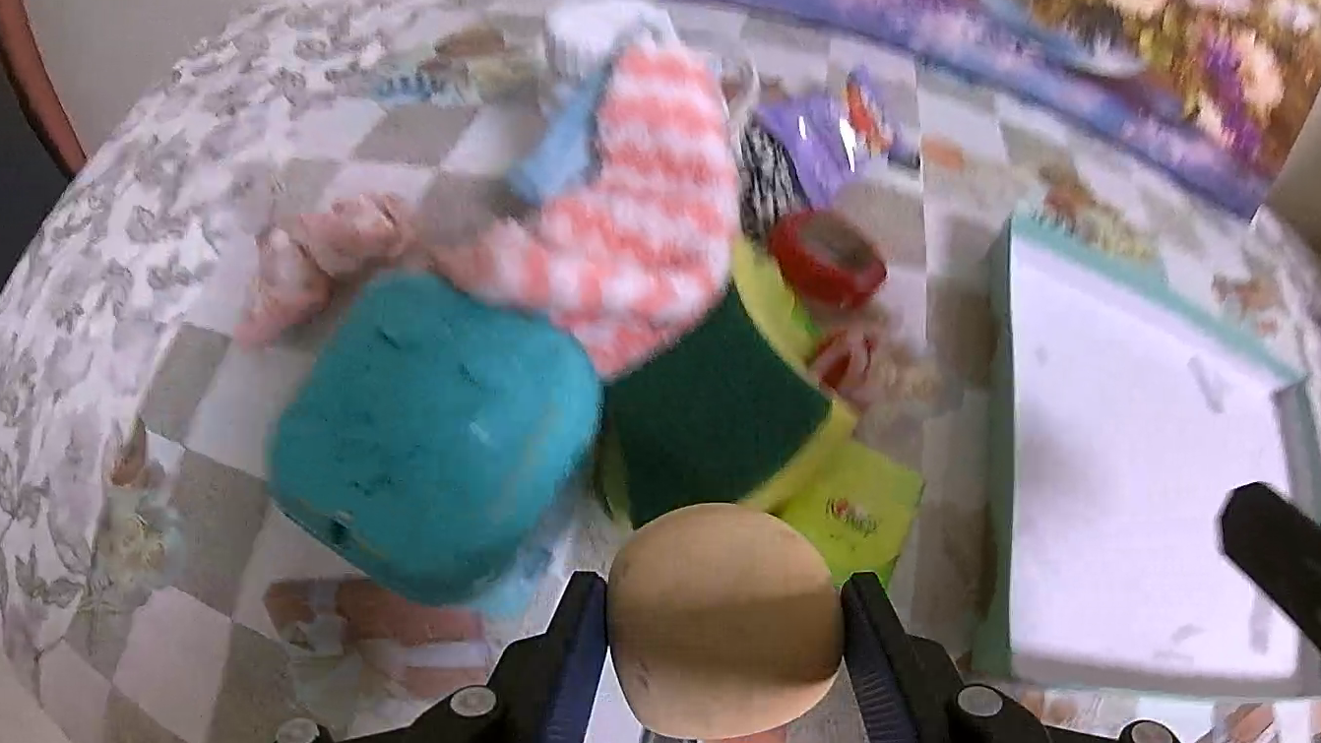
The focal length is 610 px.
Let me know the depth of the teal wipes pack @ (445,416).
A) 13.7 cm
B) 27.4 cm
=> A
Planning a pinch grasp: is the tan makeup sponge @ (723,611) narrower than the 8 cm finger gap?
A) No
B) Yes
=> B
